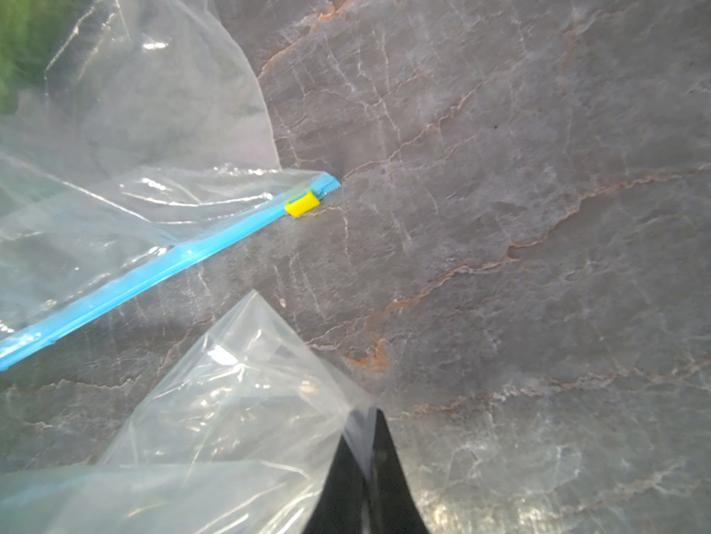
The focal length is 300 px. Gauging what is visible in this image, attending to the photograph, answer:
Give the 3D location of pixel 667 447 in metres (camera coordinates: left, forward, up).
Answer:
(-0.105, 0.100, -0.057)

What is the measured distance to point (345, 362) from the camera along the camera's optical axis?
130 millimetres

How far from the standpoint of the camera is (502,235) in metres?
0.115

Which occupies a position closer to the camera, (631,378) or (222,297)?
(631,378)

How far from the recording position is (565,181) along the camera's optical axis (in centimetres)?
11.0

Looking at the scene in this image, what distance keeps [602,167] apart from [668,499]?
0.353 ft

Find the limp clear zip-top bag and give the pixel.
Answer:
(229,406)

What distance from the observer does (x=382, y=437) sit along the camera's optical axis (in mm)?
84

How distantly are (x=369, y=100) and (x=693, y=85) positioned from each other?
117mm

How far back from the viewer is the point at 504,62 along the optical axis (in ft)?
0.383

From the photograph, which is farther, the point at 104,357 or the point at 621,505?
the point at 104,357

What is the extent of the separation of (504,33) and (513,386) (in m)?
0.130

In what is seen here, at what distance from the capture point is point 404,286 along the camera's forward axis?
12.5 centimetres

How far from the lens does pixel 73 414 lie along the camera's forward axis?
17.0 centimetres

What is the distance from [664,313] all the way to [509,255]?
0.172 ft

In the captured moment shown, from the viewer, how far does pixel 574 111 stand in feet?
0.360

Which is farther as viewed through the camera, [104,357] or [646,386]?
[104,357]

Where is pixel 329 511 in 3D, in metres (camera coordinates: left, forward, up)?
(0.005, 0.062, -0.046)
